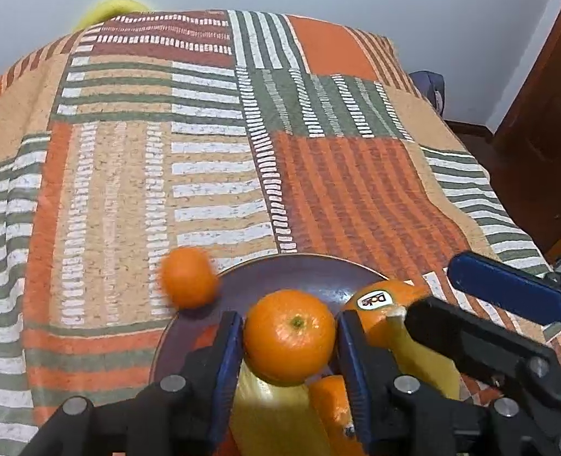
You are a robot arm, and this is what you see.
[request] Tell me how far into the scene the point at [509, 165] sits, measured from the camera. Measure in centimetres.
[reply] 172.0 cm.
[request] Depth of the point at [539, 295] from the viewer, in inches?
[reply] 4.0 in.
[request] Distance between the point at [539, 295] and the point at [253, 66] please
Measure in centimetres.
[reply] 39.3 cm.
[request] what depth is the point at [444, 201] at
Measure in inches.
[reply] 13.8 in.
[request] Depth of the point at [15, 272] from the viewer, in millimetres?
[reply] 178 mm.
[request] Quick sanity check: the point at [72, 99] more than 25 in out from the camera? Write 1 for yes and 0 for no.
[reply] 0
